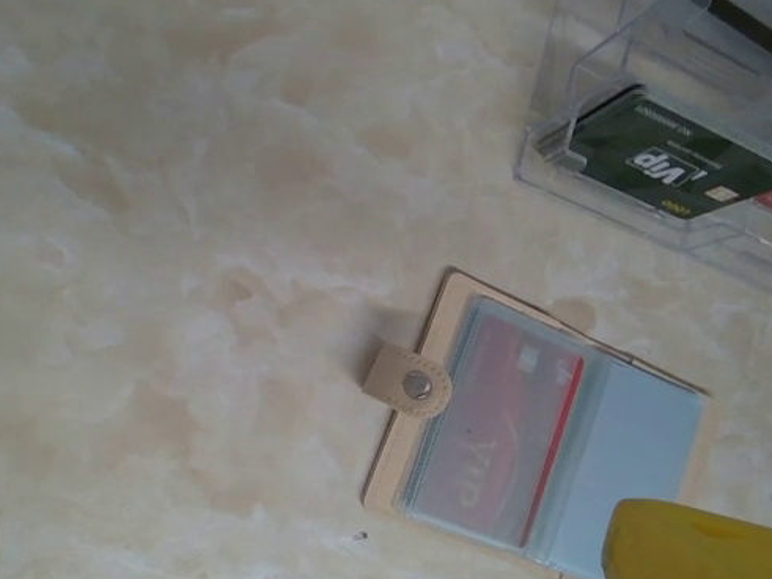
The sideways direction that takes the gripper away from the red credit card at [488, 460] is left.
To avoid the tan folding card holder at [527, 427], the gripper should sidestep left.
